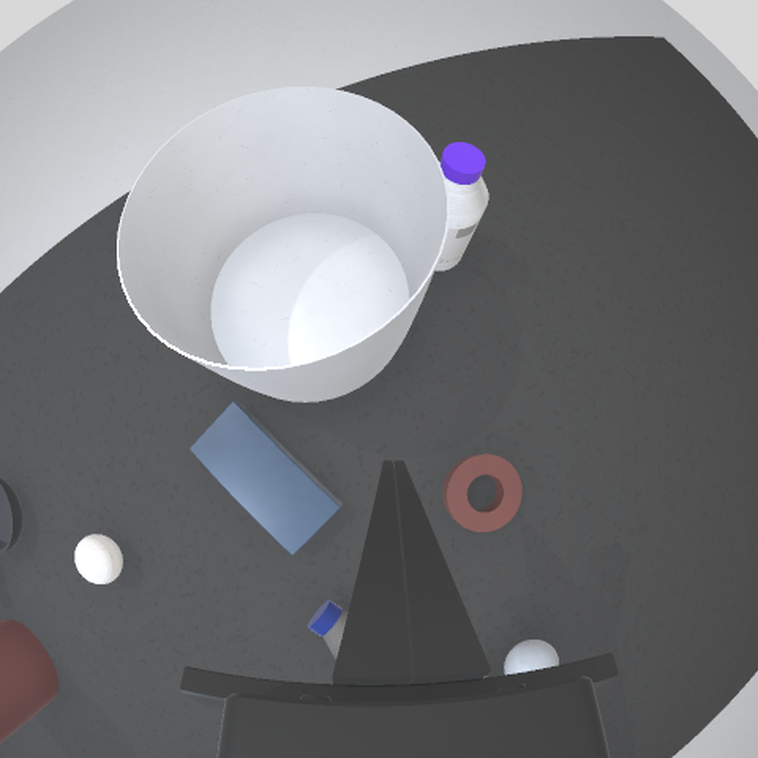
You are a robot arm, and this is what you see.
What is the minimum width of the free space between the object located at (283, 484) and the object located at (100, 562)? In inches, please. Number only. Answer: 4.9
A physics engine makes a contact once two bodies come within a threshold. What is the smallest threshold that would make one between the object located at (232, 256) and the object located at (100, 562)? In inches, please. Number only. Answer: 7.7
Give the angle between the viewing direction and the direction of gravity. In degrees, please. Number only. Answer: 10
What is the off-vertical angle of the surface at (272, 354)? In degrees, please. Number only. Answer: 90
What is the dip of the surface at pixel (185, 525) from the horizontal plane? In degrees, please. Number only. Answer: 0
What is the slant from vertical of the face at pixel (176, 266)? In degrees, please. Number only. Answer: 1
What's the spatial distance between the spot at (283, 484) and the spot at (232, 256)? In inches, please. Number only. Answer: 8.6
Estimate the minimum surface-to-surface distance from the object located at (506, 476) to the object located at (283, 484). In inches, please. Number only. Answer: 3.3
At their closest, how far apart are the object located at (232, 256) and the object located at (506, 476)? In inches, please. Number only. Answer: 4.0
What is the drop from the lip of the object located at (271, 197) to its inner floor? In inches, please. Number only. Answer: 6.2
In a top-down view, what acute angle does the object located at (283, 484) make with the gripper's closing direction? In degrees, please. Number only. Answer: 43
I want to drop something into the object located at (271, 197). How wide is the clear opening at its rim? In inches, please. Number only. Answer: 7.5
